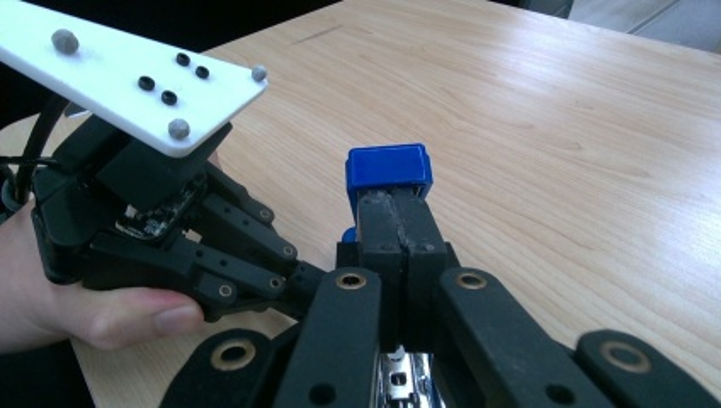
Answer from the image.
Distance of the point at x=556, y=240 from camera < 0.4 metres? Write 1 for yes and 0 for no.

1

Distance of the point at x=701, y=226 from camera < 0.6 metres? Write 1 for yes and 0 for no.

1

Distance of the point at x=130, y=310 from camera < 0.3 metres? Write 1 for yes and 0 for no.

1

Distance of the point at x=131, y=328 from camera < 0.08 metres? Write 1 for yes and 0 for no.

0

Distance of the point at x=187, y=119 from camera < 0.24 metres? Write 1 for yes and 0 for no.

1

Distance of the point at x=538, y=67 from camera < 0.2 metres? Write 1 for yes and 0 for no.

0

